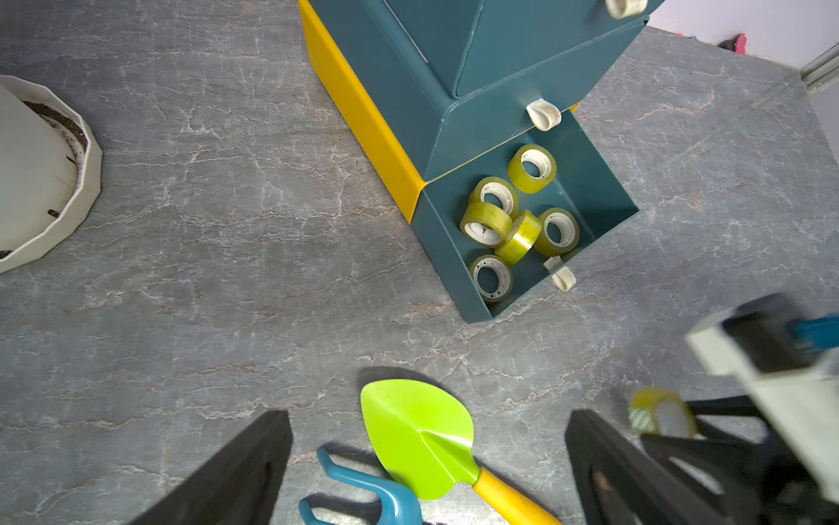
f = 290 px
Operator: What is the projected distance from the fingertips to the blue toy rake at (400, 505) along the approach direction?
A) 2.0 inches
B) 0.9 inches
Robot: A
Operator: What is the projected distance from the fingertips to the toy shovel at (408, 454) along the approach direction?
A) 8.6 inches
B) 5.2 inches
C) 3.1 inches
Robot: C
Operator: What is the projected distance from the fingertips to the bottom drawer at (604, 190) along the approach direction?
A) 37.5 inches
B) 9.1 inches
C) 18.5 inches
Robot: B
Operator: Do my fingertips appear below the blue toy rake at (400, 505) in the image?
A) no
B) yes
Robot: A
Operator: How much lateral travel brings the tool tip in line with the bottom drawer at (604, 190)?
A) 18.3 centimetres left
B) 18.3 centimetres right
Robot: B
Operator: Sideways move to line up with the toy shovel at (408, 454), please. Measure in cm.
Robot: 1.1 centimetres left
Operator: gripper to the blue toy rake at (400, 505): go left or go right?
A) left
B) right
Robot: A
